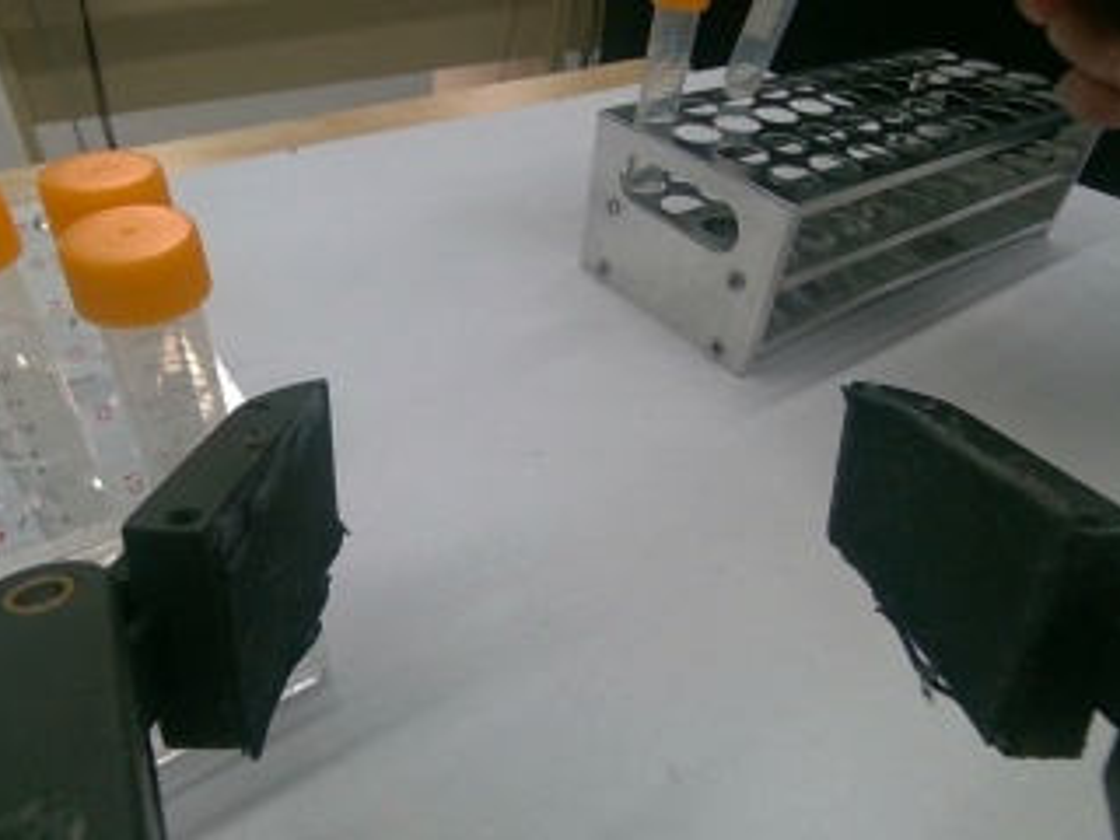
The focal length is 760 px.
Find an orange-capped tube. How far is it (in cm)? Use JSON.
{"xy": [92, 183], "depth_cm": 12.9}
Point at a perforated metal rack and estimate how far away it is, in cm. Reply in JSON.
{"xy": [782, 204], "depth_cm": 25.6}
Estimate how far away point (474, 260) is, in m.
0.36
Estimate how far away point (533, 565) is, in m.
0.23
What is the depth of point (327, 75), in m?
1.57
